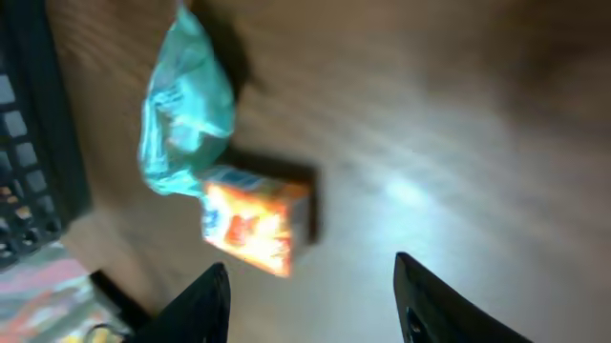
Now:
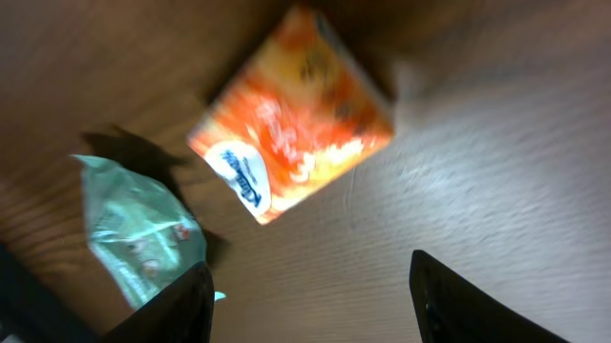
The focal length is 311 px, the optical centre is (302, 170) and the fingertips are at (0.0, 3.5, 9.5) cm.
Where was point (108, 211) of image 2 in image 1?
[176, 88]
